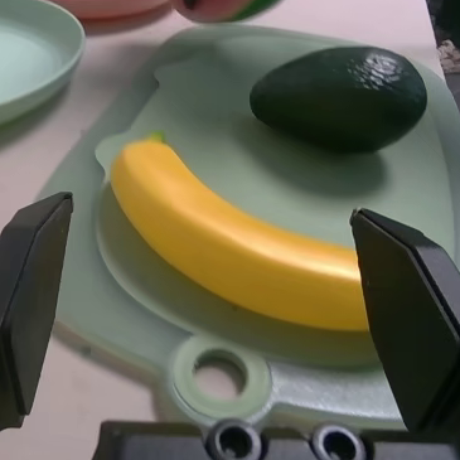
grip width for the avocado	53 millimeters.
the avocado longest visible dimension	89 millimeters.
